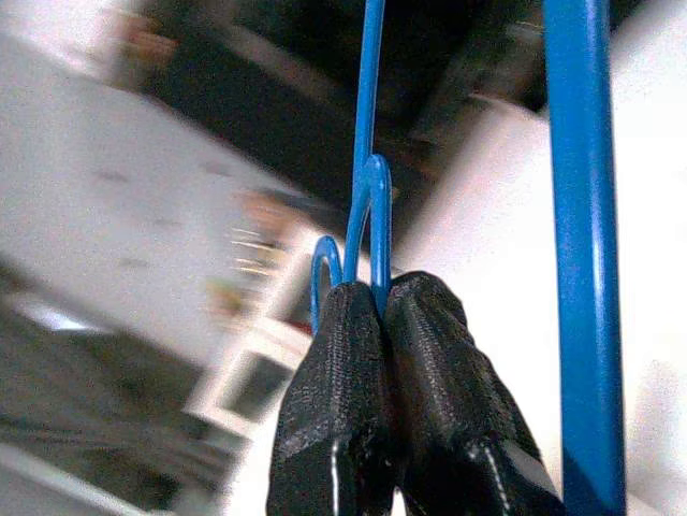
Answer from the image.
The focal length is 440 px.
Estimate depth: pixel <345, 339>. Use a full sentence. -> In camera coordinates, pixel <345, 339> has a depth of 0.071 metres.
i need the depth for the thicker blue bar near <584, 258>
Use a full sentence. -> The thicker blue bar near <584, 258> sits 0.065 metres from the camera.
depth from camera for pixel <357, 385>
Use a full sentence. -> Pixel <357, 385> has a depth from the camera of 0.063 metres.
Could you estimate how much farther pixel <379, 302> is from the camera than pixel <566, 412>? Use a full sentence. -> Depth-wise, pixel <379, 302> exceeds pixel <566, 412> by 0.023 metres.
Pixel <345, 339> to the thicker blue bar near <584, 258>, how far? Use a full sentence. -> A straight line from pixel <345, 339> to the thicker blue bar near <584, 258> would be 0.039 metres long.
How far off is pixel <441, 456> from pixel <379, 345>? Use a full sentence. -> Taking depth into account, pixel <379, 345> and pixel <441, 456> are 0.019 metres apart.
